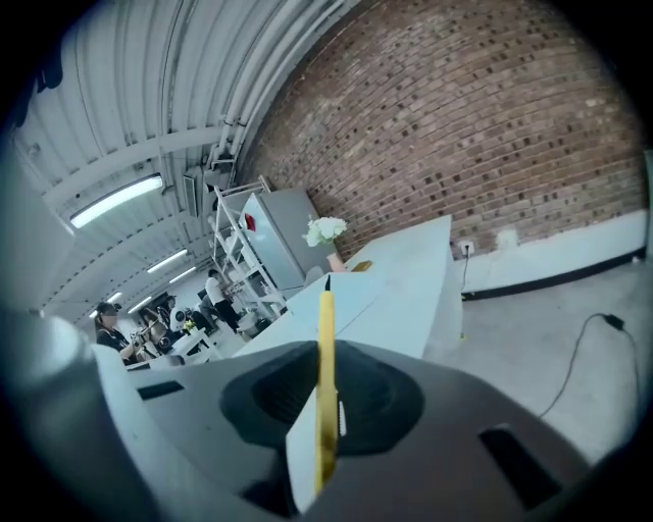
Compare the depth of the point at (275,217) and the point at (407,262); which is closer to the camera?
the point at (407,262)
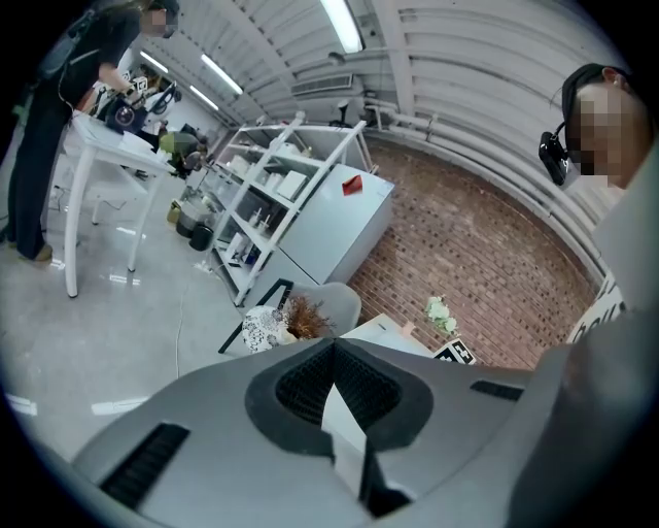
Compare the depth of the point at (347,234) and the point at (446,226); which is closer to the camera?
the point at (347,234)
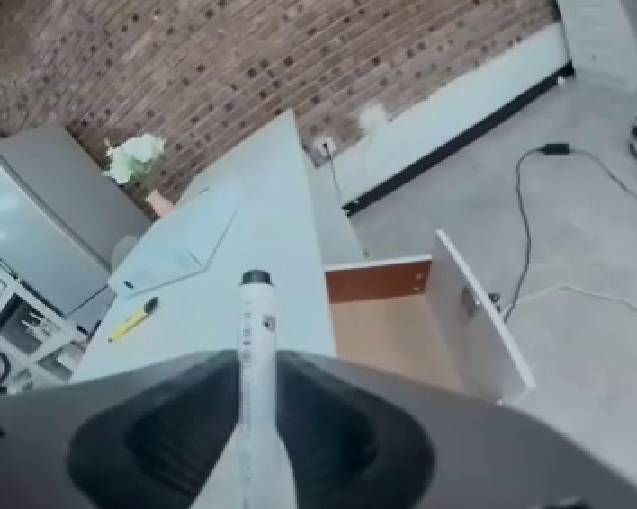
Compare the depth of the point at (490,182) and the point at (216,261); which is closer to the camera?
the point at (216,261)
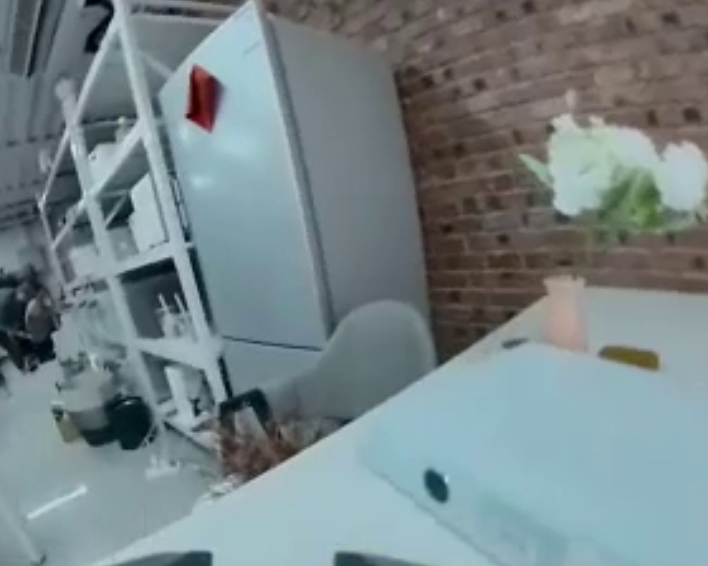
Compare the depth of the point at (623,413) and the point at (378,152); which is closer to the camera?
the point at (623,413)
